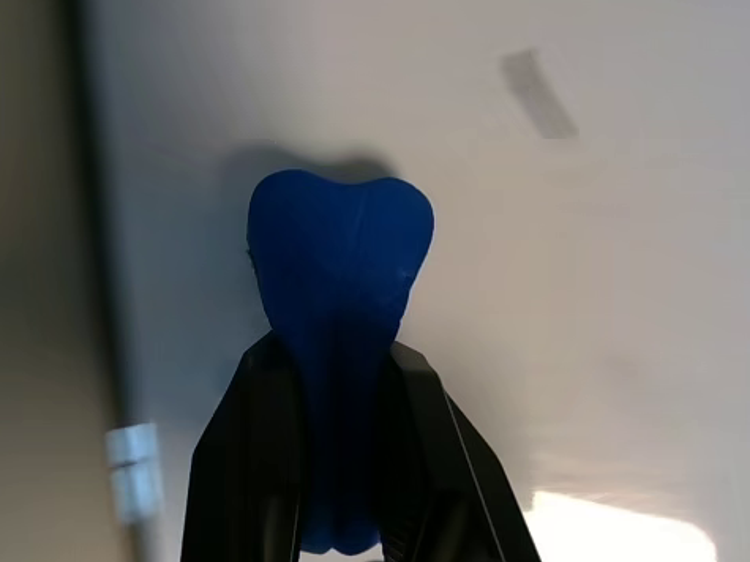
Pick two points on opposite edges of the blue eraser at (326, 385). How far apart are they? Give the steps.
Physical size ≈ 7.1 cm
Opposite edges: (312, 551), (344, 184)
Size in pixels = √((344 − 312)² + (551 − 184)²) = 368 px
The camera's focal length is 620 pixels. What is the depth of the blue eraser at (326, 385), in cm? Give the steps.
Distance from the camera = focal length × physical size / size in pixels = 620 × 7.1 / 368 = 12.0 cm
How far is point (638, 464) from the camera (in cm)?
15.8
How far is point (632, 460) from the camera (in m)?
0.16
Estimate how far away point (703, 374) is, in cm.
15.2
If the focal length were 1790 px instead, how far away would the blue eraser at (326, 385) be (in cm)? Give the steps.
Distance from the camera = focal length × physical size / size in pixels = 1790 × 7.1 / 368 = 34.5 cm
